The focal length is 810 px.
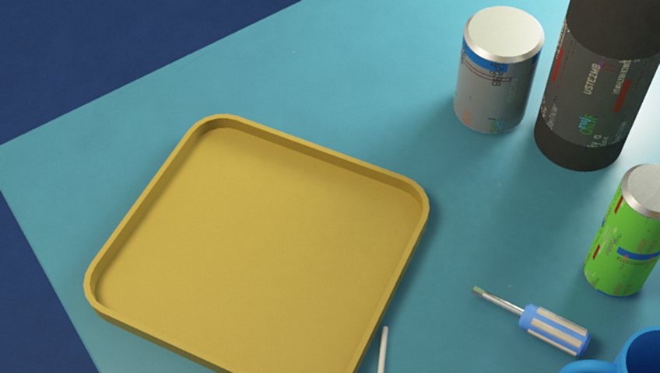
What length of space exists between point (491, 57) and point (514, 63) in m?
0.021

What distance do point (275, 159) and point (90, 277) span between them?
210 mm

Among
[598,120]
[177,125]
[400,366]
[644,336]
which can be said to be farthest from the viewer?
[177,125]

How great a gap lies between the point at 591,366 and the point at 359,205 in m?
0.266

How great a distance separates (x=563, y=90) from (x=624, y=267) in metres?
0.168

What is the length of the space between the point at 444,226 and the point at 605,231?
154 mm

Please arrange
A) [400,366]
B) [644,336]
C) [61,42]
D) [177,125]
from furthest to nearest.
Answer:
[61,42] > [177,125] > [400,366] > [644,336]

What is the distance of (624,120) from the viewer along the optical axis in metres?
0.732

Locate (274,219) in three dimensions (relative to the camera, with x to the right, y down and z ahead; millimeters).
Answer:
(-52, 31, 763)

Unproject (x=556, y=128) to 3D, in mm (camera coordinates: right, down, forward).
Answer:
(213, -55, 762)

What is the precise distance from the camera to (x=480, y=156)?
0.803 metres

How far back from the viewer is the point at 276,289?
0.721m

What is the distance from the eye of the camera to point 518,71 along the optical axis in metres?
0.742

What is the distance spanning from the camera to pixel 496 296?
697 millimetres

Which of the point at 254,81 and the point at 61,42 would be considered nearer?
the point at 254,81

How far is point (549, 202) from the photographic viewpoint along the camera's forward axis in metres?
0.769

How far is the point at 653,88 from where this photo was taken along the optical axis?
847 millimetres

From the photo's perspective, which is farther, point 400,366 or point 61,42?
point 61,42

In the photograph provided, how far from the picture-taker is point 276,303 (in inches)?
28.06

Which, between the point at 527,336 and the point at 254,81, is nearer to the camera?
the point at 527,336

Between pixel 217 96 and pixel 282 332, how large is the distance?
0.285m

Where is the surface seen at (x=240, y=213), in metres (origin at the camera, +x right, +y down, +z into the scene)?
(-0.085, 0.025, 0.769)

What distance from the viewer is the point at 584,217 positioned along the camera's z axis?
0.758 metres
